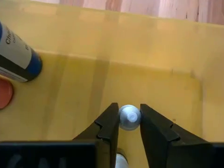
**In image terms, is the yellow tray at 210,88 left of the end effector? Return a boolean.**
false

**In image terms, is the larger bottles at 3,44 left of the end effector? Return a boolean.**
true

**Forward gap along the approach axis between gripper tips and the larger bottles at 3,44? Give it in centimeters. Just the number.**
0.6

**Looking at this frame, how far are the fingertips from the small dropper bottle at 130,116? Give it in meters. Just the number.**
0.019

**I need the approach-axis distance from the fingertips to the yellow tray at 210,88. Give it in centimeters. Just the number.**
4.7

